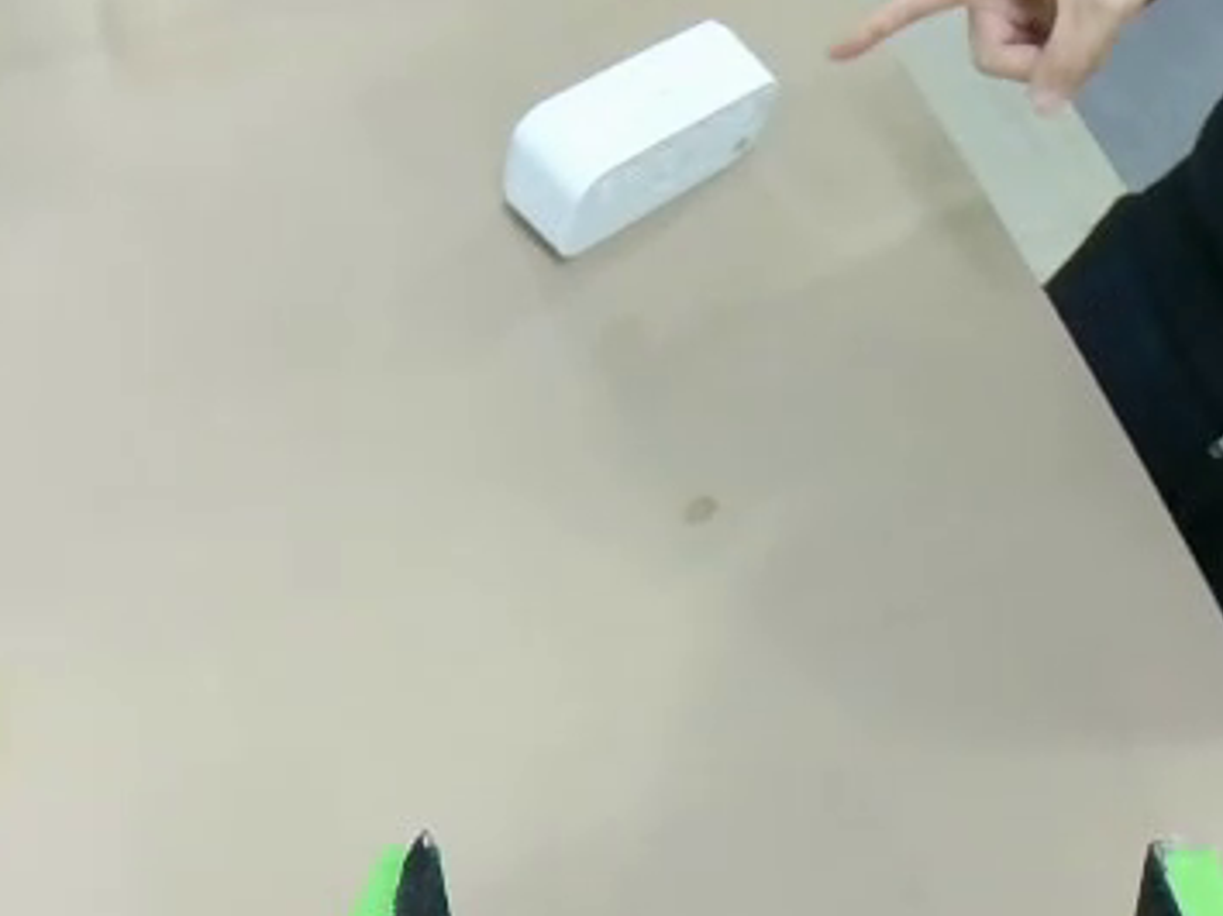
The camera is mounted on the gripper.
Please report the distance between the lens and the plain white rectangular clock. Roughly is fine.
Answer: 55 cm
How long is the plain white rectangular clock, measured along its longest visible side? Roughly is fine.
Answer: 14 cm
